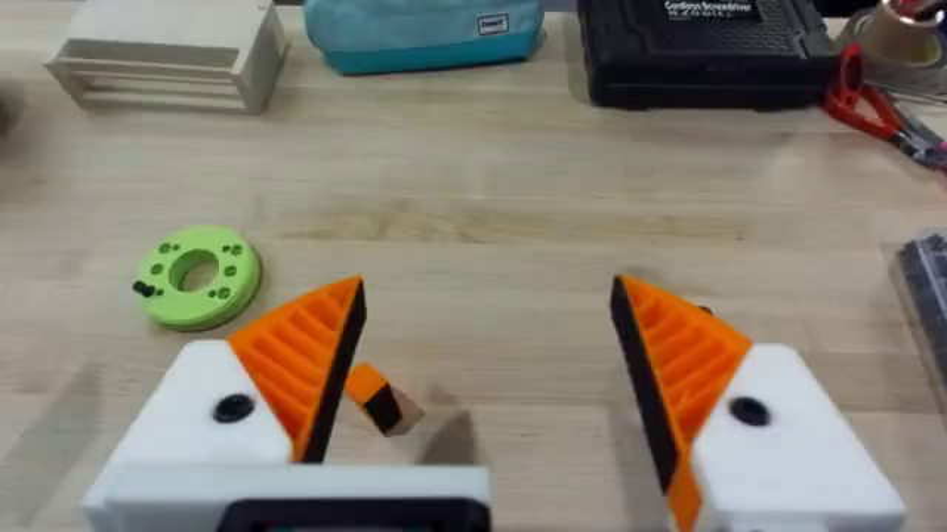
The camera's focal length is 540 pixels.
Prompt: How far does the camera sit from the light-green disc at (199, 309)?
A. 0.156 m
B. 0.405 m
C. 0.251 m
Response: B. 0.405 m

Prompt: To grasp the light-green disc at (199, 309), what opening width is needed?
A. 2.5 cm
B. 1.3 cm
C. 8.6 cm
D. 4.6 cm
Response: C. 8.6 cm

